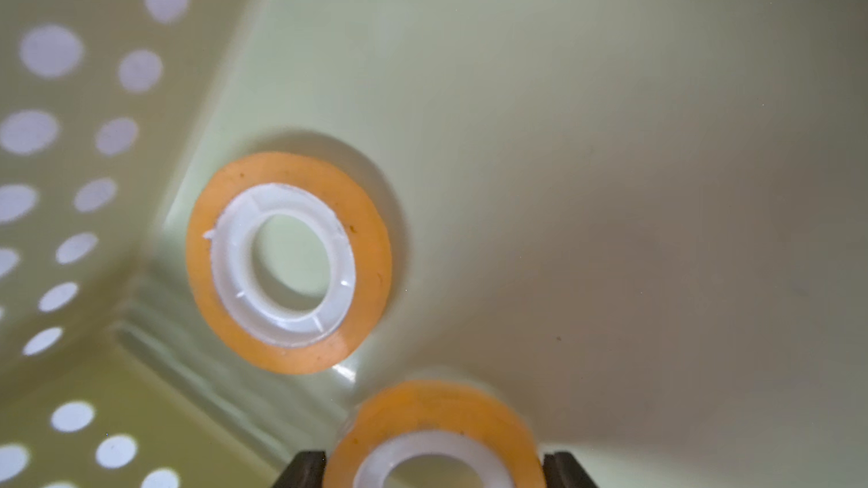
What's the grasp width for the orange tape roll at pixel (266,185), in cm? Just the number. 5.5
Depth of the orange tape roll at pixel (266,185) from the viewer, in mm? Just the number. 97
